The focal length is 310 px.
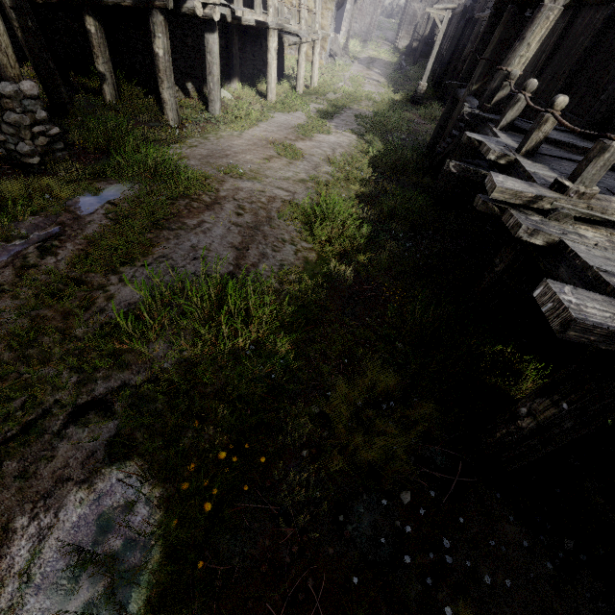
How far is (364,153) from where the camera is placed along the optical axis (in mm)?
10031

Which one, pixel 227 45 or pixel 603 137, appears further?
pixel 227 45

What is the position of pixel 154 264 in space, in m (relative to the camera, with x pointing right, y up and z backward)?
(-2.00, 0.56, -4.00)

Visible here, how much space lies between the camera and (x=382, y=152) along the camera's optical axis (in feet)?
33.1

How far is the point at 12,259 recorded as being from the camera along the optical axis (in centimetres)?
360

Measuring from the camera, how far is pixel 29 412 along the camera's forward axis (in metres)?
2.40

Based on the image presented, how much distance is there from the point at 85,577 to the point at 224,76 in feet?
56.4

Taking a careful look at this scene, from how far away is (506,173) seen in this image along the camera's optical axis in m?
4.49

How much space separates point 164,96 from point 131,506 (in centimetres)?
1002

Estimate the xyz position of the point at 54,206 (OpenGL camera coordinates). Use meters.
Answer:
(-3.54, 1.42, -4.30)

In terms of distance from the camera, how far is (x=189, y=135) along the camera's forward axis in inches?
331

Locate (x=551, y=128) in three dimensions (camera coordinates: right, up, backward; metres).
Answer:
(3.36, 2.47, -4.24)

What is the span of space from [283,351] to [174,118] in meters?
8.87

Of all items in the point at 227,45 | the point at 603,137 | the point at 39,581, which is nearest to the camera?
the point at 39,581

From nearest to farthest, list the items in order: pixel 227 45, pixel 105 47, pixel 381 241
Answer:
pixel 381 241 → pixel 105 47 → pixel 227 45

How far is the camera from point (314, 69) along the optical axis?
18.5m

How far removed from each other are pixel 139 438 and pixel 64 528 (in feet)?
2.12

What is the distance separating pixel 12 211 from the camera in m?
4.05

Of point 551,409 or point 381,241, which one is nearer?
point 551,409

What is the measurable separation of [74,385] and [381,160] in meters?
10.3

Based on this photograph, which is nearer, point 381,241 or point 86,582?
point 86,582

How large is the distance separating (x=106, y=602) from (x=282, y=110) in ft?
45.7

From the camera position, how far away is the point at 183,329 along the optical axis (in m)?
3.27
